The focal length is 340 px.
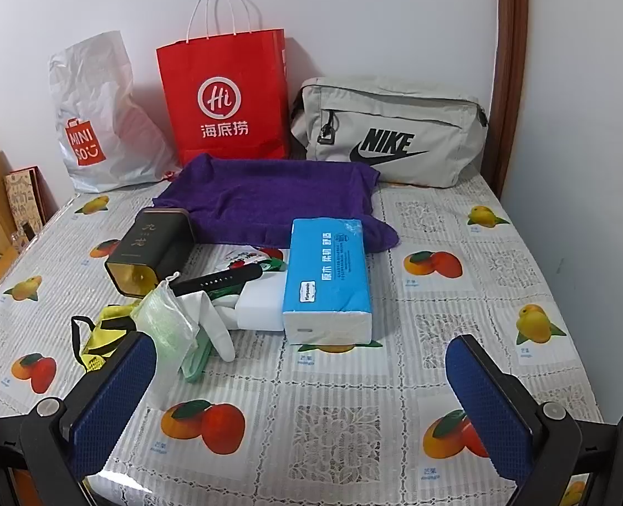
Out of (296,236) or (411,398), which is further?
(296,236)

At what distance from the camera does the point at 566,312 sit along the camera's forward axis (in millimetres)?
510

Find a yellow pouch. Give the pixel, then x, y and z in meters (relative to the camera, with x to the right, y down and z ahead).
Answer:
(106,337), at (-0.240, 0.103, 0.341)

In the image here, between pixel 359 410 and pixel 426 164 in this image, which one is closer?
pixel 359 410

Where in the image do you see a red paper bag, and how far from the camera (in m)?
(228, 99), 0.579 m

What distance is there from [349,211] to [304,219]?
0.104 m

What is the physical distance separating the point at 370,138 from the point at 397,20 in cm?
29.1

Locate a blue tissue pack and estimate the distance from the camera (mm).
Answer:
(328, 276), 353 mm

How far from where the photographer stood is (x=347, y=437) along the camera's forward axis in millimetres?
274

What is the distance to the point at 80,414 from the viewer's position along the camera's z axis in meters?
0.061

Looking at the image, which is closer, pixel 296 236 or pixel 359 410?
pixel 359 410

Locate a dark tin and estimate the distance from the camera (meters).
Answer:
(153, 249), 0.390 meters

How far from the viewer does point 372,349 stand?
34.9cm

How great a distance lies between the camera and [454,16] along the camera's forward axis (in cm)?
56.0

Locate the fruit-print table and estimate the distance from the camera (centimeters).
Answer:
(461, 260), 45.0 centimeters

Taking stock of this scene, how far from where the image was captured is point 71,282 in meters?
0.431

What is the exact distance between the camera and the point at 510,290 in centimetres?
40.3

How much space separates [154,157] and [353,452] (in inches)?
24.88

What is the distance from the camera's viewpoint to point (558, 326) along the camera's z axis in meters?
0.345

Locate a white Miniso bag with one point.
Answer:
(101, 121)

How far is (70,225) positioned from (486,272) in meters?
0.729

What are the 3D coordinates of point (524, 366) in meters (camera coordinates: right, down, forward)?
(0.236, 0.128, 0.310)

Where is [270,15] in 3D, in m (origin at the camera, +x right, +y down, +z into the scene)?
(-0.081, -0.488, 0.575)
